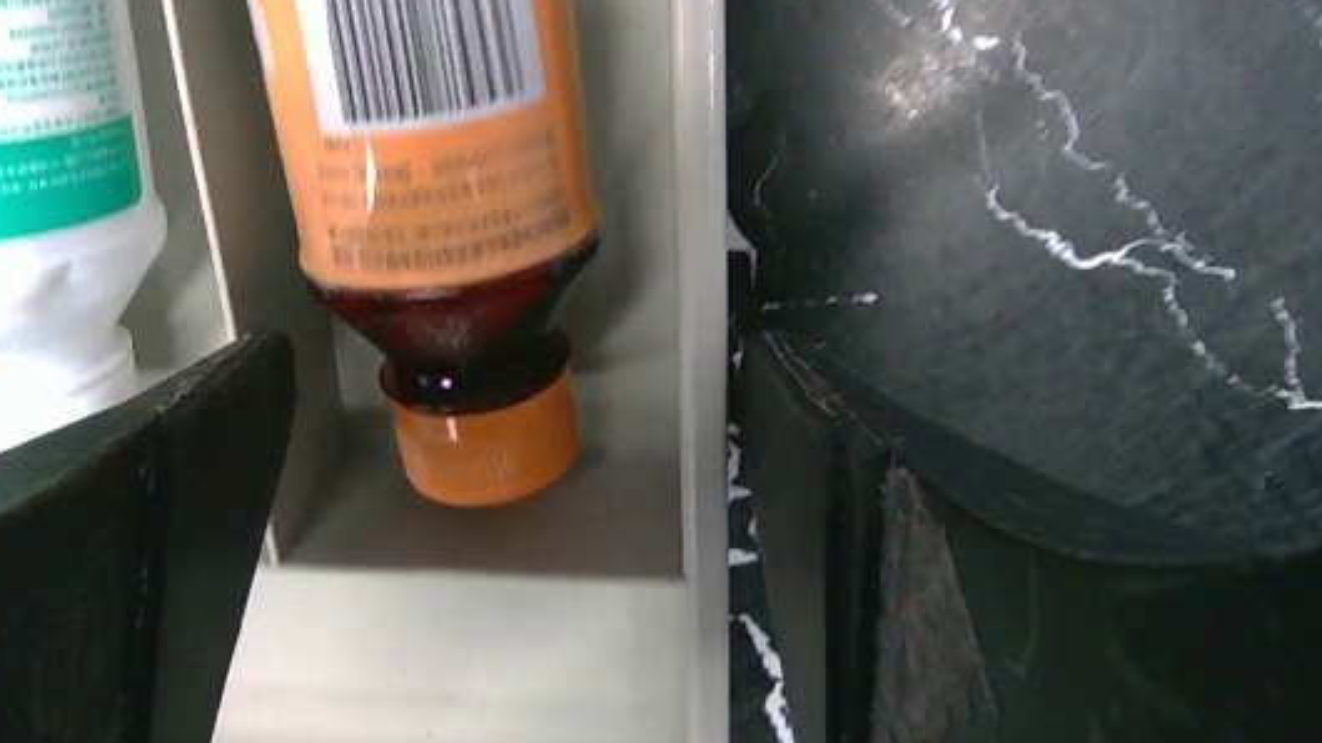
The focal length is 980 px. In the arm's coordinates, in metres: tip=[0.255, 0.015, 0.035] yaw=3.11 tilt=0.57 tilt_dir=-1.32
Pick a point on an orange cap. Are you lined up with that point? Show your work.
Orange cap: at (470, 460)
Spot straight below the gripper: (514, 349)
Offset right in the picture ≈ -0.004 m
Offset up in the picture ≈ -0.011 m
Picture right, in the arm's axes = (cos(yaw), sin(yaw)) = (cos(3.11), sin(3.11)) = (-1.000, 0.032)
Picture up, in the arm's axes = (-sin(yaw), cos(yaw)) = (-0.032, -1.000)
Move = offset right · picture right + offset up · picture up = -0.004 · (-1.000, 0.032) + (-0.011) · (-0.032, -1.000) = (0.004, 0.011) m
Target = tip + move = (0.255, 0.015) + (0.004, 0.011) = (0.259, 0.026) m
Length of the move = √(0.004² + 0.011²) = 0.012 m
Lined up (within 0.02 m)? 0.012 < 0.02, so yes
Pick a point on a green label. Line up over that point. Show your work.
Green label: at (8, 190)
Spot straight below the gripper: (514, 349)
Offset right in the picture ≈ -0.067 m
Offset up in the picture ≈ 0.027 m
Picture right, in the arm's axes = (cos(yaw), sin(yaw)) = (cos(3.11), sin(3.11)) = (-1.000, 0.032)
Picture up, in the arm's axes = (-sin(yaw), cos(yaw)) = (-0.032, -1.000)
Move = offset right · picture right + offset up · picture up = -0.067 · (-1.000, 0.032) + 0.027 · (-0.032, -1.000) = (0.066, -0.029) m
Target = tip + move = (0.255, 0.015) + (0.066, -0.029) = (0.321, -0.014) m
Length of the move = √(0.066² + (-0.029)²) = 0.072 m
Lined up already (within 0.02 m)? 0.072 ≥ 0.02, so no
